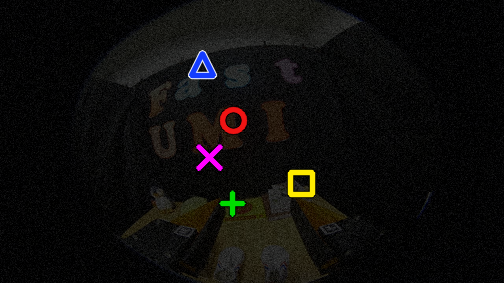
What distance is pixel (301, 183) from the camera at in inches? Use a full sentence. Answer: In this image, the depth of pixel (301, 183) is roughly 34.7 in.
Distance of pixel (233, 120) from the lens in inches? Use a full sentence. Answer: The distance from the camera to pixel (233, 120) is 32.7 in.
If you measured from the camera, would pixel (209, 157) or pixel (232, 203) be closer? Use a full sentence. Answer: Of pixel (209, 157) and pixel (232, 203), the shallower in depth is pixel (232, 203).
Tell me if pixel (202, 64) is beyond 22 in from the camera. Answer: yep
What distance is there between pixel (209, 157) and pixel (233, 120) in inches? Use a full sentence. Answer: A straight line from pixel (209, 157) to pixel (233, 120) would be 13.4 in long.
